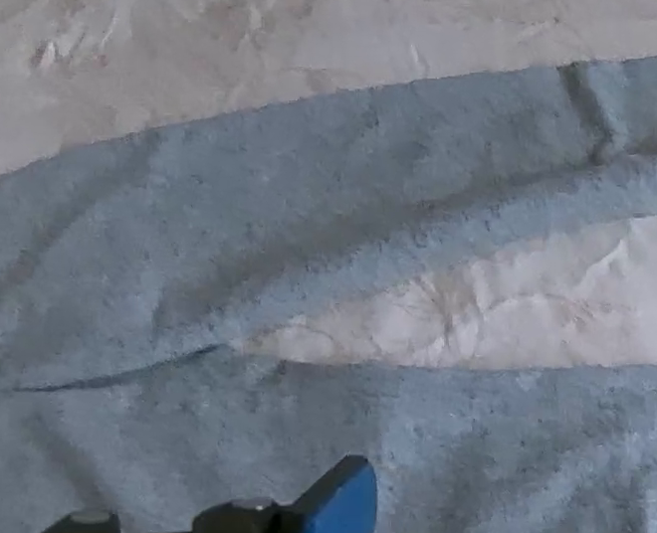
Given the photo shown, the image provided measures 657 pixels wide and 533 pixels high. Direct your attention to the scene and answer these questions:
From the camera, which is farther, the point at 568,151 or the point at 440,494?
the point at 568,151

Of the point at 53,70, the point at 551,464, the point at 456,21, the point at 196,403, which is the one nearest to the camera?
the point at 551,464

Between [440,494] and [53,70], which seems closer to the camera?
[440,494]

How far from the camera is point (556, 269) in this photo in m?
0.396

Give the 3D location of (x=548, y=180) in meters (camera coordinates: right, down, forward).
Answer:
(0.129, -0.052, 0.425)

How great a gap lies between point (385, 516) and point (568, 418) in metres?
0.103

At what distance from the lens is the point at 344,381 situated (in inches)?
15.45

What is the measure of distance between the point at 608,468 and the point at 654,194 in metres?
0.169

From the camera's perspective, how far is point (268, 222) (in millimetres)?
472

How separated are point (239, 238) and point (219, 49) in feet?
0.663

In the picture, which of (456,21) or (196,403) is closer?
(196,403)

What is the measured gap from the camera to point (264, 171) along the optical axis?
49.7 cm

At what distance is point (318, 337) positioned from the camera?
0.416 m

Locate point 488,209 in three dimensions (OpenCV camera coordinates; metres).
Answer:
(0.092, -0.034, 0.424)

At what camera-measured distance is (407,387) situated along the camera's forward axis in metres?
0.381

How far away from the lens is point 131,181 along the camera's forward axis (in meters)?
0.530

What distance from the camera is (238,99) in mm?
547

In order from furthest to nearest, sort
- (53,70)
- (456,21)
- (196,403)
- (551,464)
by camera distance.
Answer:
1. (53,70)
2. (456,21)
3. (196,403)
4. (551,464)

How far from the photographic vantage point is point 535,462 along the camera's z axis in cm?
34.0

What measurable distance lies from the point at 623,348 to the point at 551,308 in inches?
1.77

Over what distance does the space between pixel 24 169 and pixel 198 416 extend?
29.9 cm

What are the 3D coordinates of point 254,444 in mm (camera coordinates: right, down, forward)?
(-42, 93, 391)

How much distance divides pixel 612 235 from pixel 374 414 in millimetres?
167
